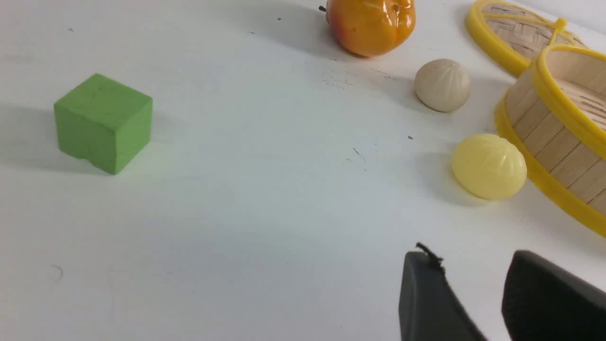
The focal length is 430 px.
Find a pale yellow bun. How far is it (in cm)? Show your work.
Location: (488, 166)
Edge pixels: (470, 194), (507, 140)
Size in pixels = √((507 − 470)² + (194 − 140)²) = 65 px
Real size ≈ 4.7 cm
Depth = focal length × real size ÷ size in pixels = 430 × 4.7 ÷ 65 = 31.1 cm
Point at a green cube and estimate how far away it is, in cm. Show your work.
Location: (104, 122)
Edge pixels: (56, 101), (147, 143)
Size in pixels = √((147 − 56)² + (143 − 101)²) = 100 px
Real size ≈ 5.4 cm
Depth = focal length × real size ÷ size in pixels = 430 × 5.4 ÷ 100 = 23.2 cm
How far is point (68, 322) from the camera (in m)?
0.183
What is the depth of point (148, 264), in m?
0.212
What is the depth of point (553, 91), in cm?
35.7
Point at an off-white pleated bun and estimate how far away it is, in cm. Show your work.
Location: (443, 85)
Edge pixels: (423, 65), (462, 104)
Size in pixels = √((462 − 423)² + (104 − 65)²) = 55 px
Real size ≈ 5.0 cm
Depth = focal length × real size ÷ size in pixels = 430 × 5.0 ÷ 55 = 39.1 cm
